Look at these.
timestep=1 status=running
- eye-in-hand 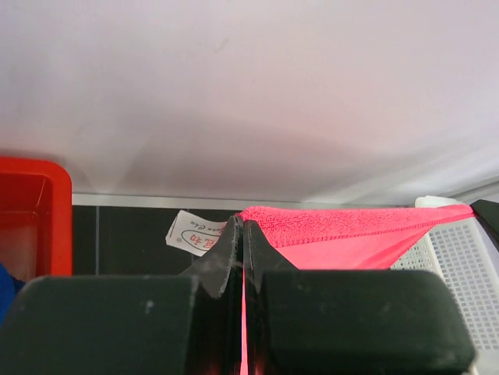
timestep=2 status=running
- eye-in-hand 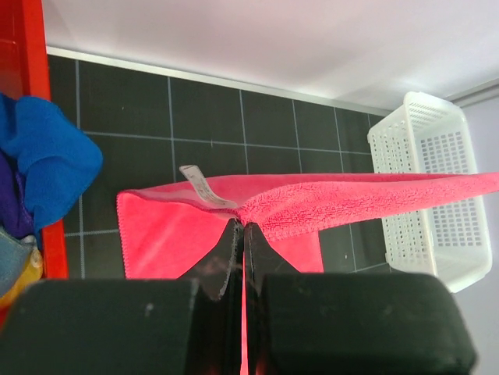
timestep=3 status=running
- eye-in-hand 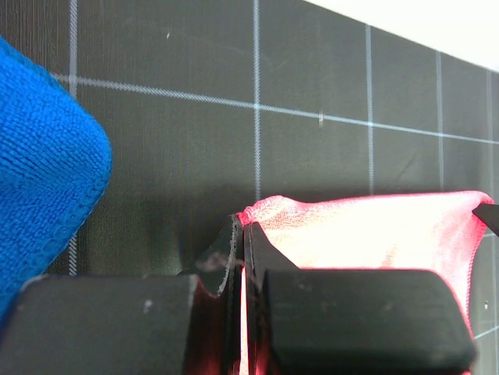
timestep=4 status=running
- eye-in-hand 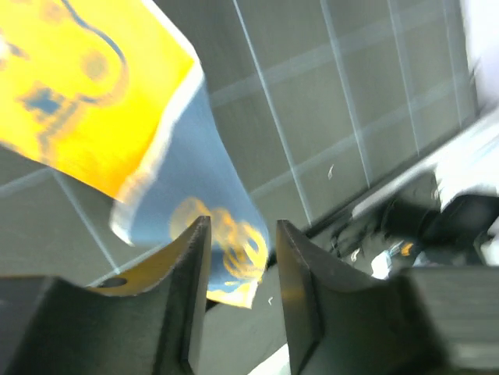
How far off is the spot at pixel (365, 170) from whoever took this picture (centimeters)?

From the lens, the spot at pixel (365, 170) is about 40.8 centimetres away.

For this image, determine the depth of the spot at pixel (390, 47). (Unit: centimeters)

The camera sees the spot at pixel (390, 47) at a depth of 39.6 centimetres.

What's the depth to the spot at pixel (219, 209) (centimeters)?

Judging by eye, the spot at pixel (219, 209) is 31.2 centimetres from the camera.

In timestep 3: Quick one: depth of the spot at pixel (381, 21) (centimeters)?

The distance from the camera to the spot at pixel (381, 21) is 26.3 centimetres.

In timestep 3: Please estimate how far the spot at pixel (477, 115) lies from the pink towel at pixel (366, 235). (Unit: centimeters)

The segment joining the spot at pixel (477, 115) and the pink towel at pixel (366, 235) has a length of 23.1 centimetres.

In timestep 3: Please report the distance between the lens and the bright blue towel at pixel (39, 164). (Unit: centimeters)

The camera is separated from the bright blue towel at pixel (39, 164) by 7.5 centimetres.

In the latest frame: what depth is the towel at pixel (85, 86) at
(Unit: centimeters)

Relative to the camera, the towel at pixel (85, 86) sits at a depth of 25.7 centimetres.

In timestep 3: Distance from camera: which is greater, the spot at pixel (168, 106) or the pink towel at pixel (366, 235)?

Of the spot at pixel (168, 106) and the pink towel at pixel (366, 235), the one with the larger depth is the pink towel at pixel (366, 235).

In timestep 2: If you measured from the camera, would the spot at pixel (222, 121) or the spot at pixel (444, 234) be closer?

Of the spot at pixel (222, 121) and the spot at pixel (444, 234), nearest the camera position is the spot at pixel (222, 121).

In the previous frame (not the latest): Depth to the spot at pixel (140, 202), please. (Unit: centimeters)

In camera coordinates, the spot at pixel (140, 202) has a depth of 16.2 centimetres.

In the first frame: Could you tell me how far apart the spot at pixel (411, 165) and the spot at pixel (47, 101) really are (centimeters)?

The distance from the spot at pixel (411, 165) to the spot at pixel (47, 101) is 44.6 centimetres.

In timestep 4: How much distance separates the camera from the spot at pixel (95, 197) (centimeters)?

Along the camera's viewing axis, the spot at pixel (95, 197) is 27.3 centimetres out.

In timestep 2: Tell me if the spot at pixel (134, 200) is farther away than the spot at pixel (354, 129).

nope

